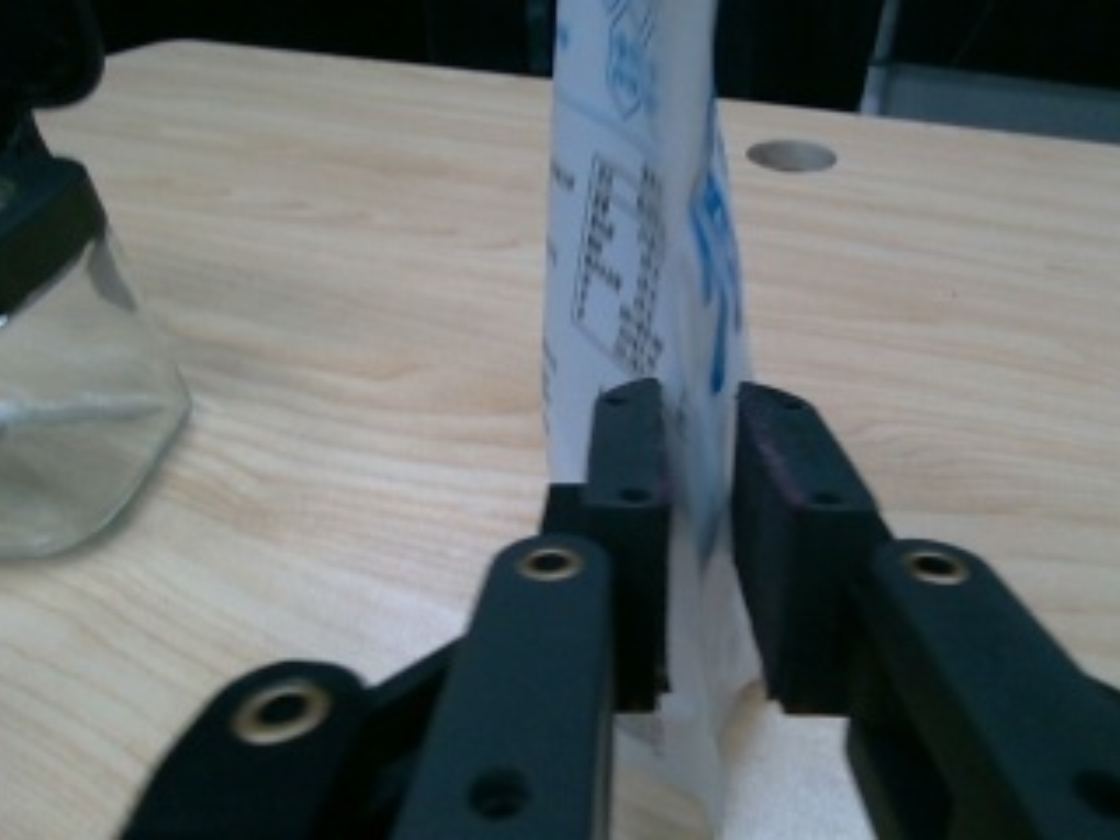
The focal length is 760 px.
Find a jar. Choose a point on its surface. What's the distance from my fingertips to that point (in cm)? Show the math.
Where the fingertips would meet: pixel (696, 464), depth ≈ 11.2 cm
Jar: pixel (40, 397), depth ≈ 25.2 cm
Ahead = object depth - fingertip depth = 25.2 - 11.2 = 14.0 cm
Right of the fingertips ≈ -20.8 cm
Down from the fingertips ≈ -1.4 cm
Straight-line distance = √(ahead² + right² + down²) = √(14.0² + (-20.8)² + (-1.4)²) = 25.1 cm
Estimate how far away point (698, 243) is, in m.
0.101
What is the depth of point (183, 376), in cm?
26.3
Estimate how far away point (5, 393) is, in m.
0.254
